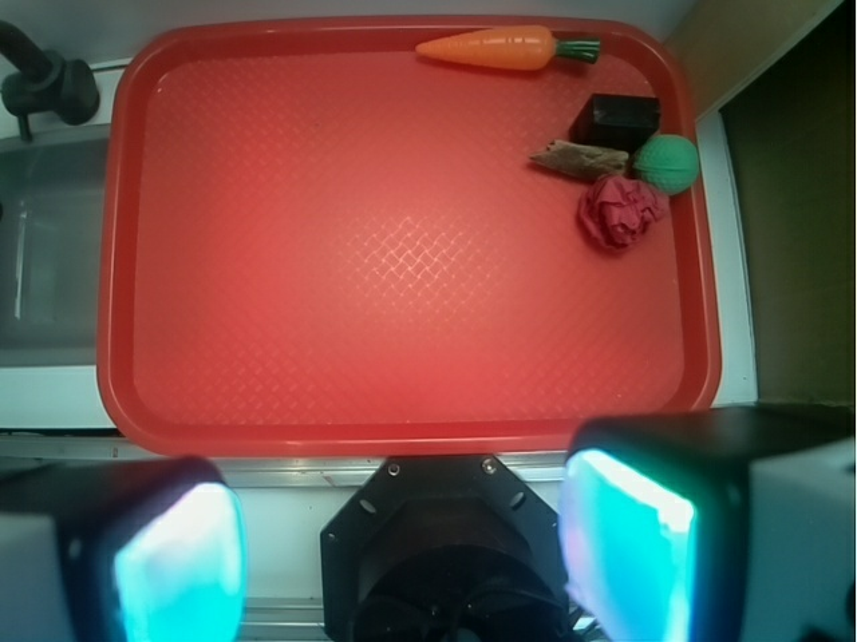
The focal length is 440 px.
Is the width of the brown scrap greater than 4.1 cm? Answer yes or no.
No
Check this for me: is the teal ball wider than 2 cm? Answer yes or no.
Yes
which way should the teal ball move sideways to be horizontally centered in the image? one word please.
Left
